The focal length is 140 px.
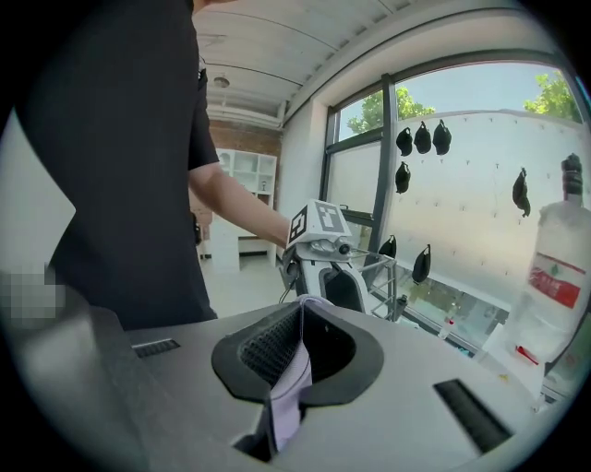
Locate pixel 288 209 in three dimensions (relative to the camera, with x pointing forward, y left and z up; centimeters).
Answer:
(222.4, 24.0, 41.9)

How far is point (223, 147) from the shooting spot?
202.9 cm

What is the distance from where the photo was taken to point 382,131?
38.26 inches

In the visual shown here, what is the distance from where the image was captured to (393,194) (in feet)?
3.478

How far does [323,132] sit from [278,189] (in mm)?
1373

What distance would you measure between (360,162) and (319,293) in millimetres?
1539

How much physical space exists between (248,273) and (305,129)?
231.9 cm

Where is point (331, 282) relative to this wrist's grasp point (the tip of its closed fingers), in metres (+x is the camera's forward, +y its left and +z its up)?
(0.118, -0.053, -0.025)

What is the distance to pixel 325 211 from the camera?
0.721 feet

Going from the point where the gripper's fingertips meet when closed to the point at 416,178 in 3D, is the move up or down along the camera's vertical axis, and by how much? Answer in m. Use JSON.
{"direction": "up", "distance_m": 0.500}

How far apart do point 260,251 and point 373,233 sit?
2205 millimetres

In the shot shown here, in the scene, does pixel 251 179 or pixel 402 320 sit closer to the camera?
pixel 402 320

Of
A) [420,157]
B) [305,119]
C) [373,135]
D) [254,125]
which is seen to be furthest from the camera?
[254,125]

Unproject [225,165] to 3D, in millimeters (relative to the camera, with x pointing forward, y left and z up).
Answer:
(1911, 1229, 1113)

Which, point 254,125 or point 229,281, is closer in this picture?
point 229,281

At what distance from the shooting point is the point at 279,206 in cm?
263.4

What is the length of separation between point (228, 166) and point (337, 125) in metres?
1.741

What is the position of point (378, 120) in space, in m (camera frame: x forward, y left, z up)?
(1.062, -0.747, 1.159)

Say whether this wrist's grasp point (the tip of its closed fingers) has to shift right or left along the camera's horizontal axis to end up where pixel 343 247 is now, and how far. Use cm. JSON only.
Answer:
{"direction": "right", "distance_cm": 6.9}

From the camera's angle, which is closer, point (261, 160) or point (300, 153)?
point (300, 153)

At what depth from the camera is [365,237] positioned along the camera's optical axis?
1.362 meters

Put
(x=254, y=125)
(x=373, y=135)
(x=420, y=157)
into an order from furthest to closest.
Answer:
1. (x=254, y=125)
2. (x=373, y=135)
3. (x=420, y=157)

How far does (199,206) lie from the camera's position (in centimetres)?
209.0

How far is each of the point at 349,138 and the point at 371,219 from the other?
0.973 metres

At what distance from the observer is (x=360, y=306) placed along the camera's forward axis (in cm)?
19.1

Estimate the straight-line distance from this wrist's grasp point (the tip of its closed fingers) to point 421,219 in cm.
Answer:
119.4

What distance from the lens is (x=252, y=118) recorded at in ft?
6.043
